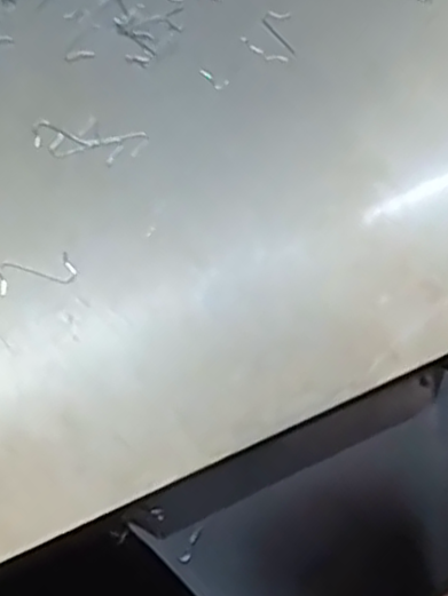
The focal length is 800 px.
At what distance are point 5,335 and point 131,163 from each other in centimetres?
10.6

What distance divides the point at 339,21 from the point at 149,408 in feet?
0.77

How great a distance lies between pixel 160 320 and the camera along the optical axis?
0.35 meters

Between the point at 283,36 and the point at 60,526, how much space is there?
270 mm

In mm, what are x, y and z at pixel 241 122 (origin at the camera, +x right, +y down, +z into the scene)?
(9, -89, 398)

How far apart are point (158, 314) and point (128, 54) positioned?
15.4cm

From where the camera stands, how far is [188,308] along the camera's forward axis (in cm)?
35.4

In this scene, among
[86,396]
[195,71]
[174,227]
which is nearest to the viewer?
[86,396]

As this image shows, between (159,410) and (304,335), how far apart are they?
0.07 meters

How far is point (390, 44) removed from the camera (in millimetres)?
417

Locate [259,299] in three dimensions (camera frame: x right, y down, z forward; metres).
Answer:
(0.016, 0.000, 0.355)

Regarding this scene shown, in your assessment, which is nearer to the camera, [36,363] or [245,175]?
[36,363]

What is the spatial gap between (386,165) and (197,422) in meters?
0.16

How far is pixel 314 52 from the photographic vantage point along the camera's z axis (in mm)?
415

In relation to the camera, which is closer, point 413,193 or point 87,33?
point 413,193

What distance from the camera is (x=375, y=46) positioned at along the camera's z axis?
1.369 ft

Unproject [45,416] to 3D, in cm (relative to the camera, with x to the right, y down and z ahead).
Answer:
(-7.5, 5.0, 33.2)

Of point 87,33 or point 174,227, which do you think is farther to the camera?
point 87,33

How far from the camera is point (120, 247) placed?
1.210 feet

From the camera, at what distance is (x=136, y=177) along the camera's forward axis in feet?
1.26

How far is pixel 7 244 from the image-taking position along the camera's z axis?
0.37 meters

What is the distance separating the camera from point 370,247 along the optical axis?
36.5 centimetres

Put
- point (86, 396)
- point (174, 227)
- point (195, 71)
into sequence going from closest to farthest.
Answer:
1. point (86, 396)
2. point (174, 227)
3. point (195, 71)
